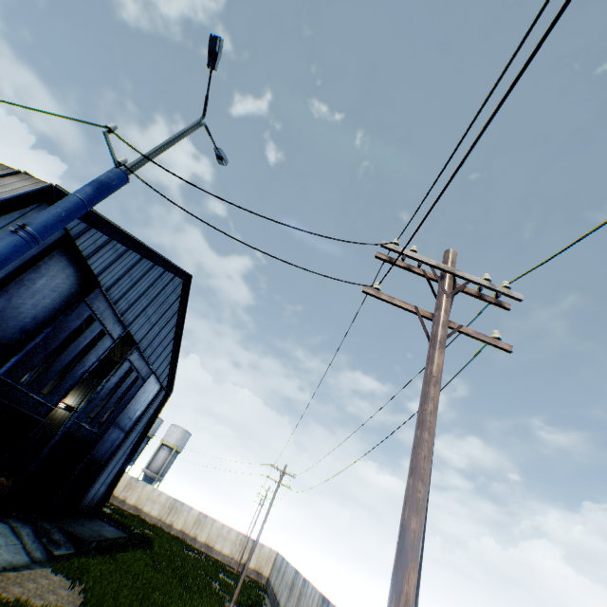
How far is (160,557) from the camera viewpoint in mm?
26219

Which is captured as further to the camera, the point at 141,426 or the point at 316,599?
the point at 141,426

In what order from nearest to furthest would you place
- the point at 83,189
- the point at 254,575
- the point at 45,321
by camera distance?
the point at 83,189 < the point at 45,321 < the point at 254,575

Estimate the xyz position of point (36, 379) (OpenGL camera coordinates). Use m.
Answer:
(-12.61, -3.61, -14.34)

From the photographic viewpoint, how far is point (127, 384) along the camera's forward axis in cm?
2198

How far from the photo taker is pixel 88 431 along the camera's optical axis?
19812 mm

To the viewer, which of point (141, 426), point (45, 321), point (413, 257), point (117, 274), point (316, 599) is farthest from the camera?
point (141, 426)

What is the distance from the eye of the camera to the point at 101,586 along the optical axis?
14.6 meters

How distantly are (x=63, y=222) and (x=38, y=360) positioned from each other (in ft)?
48.0

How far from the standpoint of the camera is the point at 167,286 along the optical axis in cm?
2206

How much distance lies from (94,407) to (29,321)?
27.4ft

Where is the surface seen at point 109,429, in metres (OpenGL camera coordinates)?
(-14.08, -9.12, -22.03)

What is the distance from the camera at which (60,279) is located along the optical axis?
1412 centimetres

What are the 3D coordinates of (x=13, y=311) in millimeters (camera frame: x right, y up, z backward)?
(-12098, -337, -12672)

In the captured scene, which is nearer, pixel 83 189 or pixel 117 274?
pixel 83 189

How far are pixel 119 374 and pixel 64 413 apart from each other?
1401 cm

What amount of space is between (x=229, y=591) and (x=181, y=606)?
11566 mm

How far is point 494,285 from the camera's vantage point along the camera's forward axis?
4.84 meters

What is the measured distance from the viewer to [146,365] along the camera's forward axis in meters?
23.5

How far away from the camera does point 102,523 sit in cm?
2486

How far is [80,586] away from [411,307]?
67.7 ft

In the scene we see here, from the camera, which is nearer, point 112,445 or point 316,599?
point 316,599

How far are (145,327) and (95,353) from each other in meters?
4.32
